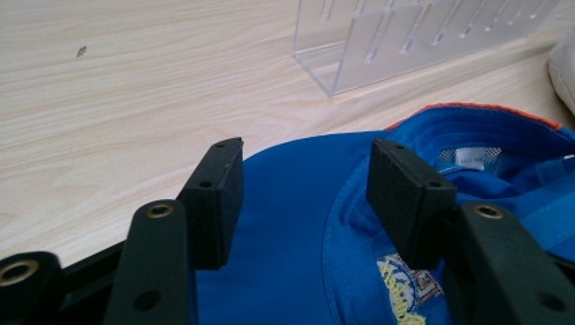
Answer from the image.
The depth of point column 383, row 310 is 141 millimeters.
Comparing point column 73, row 214 and point column 204, row 244, the smaller distance from the camera belongs to point column 204, row 244.
In the depth comparison of point column 286, row 209 and point column 347, row 96, the closer one is point column 286, row 209.
The depth of point column 126, row 171 is 182 millimeters.
The camera is separated from point column 407, row 49 by 246 millimeters.
